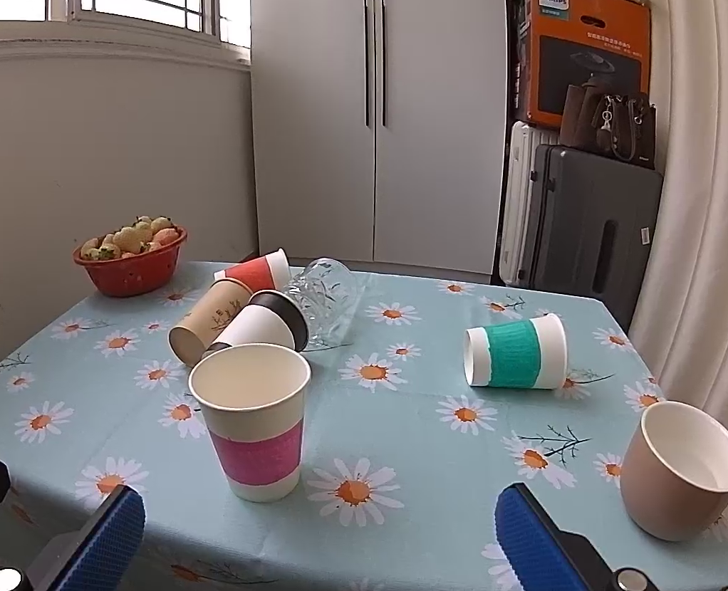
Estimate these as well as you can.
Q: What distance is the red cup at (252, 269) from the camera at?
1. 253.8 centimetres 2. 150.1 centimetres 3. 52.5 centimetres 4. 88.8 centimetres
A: 3
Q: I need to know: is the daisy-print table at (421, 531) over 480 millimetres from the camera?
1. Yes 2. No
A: 2
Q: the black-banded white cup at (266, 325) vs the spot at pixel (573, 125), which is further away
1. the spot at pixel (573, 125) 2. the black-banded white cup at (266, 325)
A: 1
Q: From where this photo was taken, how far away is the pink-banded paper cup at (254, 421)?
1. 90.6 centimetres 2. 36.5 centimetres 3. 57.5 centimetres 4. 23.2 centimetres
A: 4
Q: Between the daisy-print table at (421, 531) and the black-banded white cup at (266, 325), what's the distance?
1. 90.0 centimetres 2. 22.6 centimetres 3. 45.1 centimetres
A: 2
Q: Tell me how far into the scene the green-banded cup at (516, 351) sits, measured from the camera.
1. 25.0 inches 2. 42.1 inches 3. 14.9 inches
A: 3
